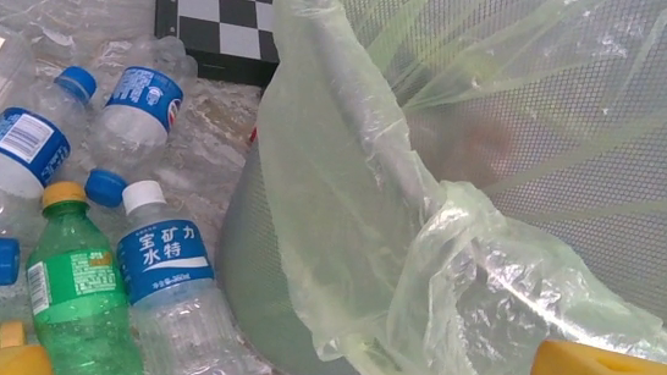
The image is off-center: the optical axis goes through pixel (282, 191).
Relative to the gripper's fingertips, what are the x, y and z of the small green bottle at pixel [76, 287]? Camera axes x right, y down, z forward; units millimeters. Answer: (-131, 26, 209)
